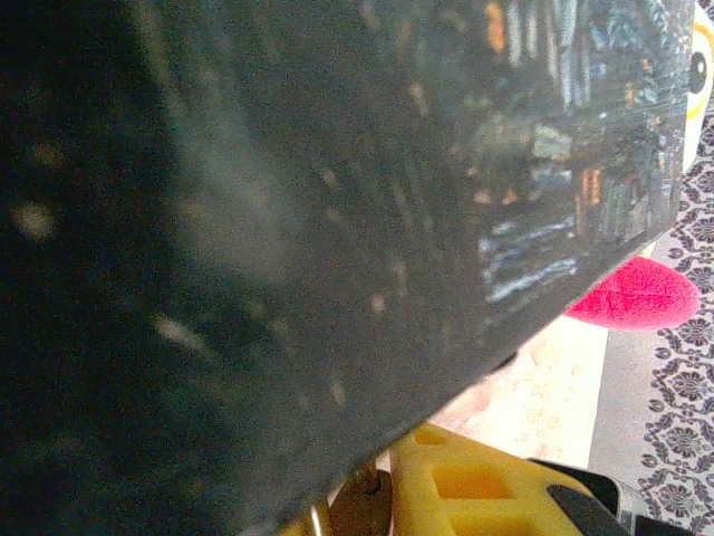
The distance between the lens and the surface at (673,468) is 45.9 cm.
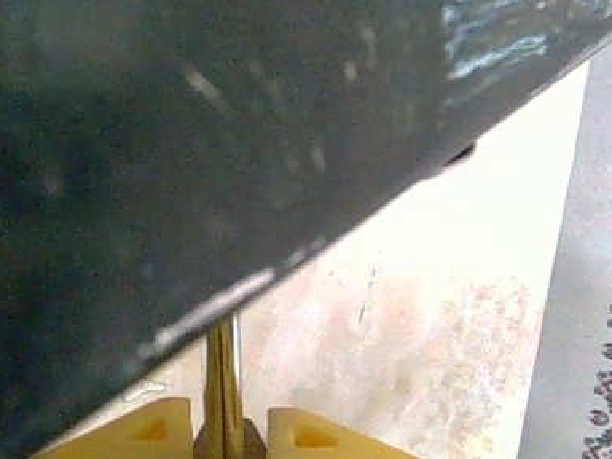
The distance between the lens and the surface at (263,450) is 7.7 cm.
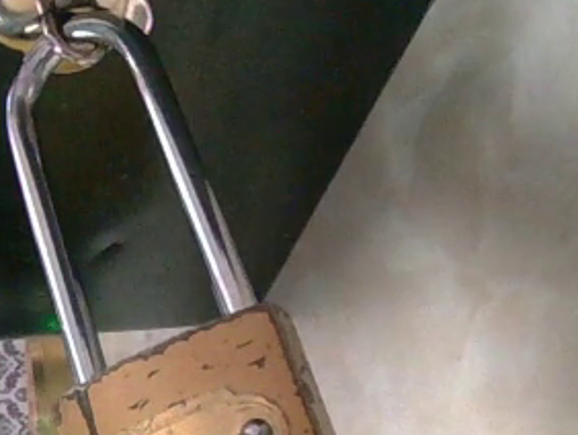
The distance between the lens and the surface at (232,87) is 14.4 cm.
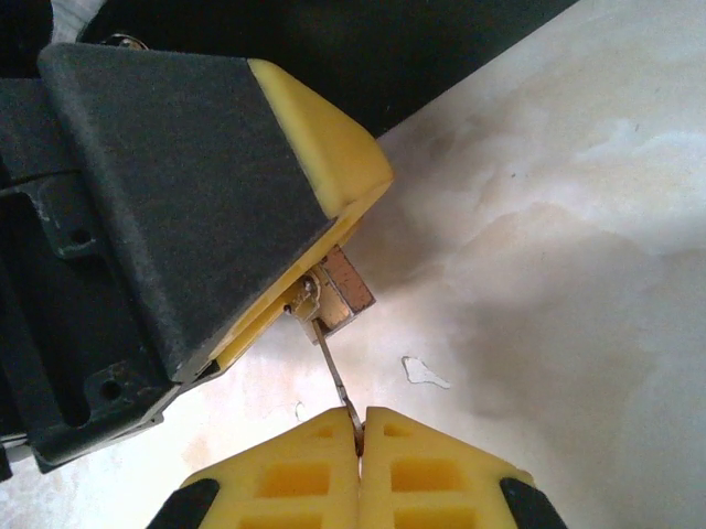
The distance between the lens and the surface at (107,292) is 7.2 cm.
